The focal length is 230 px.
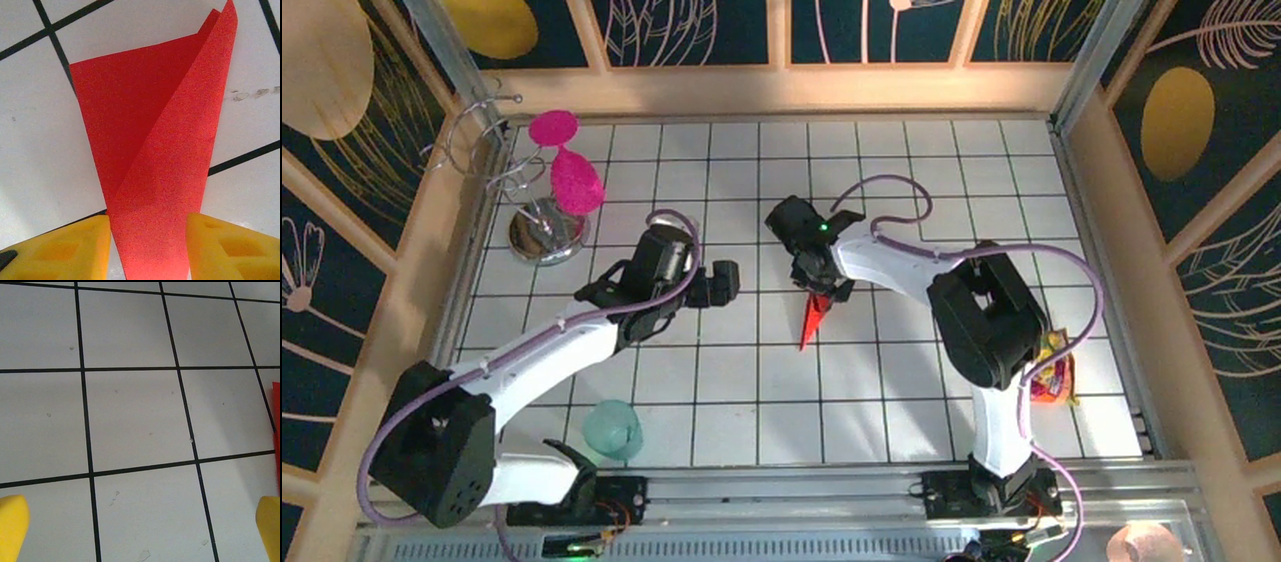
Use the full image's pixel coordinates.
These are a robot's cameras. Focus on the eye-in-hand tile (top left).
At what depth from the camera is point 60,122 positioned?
4.87 inches

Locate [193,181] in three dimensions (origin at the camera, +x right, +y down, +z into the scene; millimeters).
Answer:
(27, 21, 116)

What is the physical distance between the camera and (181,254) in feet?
0.396

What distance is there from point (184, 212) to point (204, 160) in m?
0.029

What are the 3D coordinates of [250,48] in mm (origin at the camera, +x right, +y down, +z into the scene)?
(53, -44, 110)

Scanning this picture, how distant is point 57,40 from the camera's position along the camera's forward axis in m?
0.119

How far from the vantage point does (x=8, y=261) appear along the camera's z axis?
0.060 metres

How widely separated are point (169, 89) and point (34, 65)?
0.072 m

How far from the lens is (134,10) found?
0.113m

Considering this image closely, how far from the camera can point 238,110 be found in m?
0.114

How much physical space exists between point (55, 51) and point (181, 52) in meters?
0.065

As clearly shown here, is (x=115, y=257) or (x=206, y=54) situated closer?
(x=206, y=54)

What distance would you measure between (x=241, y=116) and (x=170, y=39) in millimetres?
52

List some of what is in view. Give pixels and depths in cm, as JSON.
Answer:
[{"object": "bright red folded paper plane", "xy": [154, 146], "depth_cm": 11.5}]

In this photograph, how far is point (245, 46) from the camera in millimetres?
110

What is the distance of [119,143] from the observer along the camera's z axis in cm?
11.8

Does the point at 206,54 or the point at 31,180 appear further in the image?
the point at 31,180
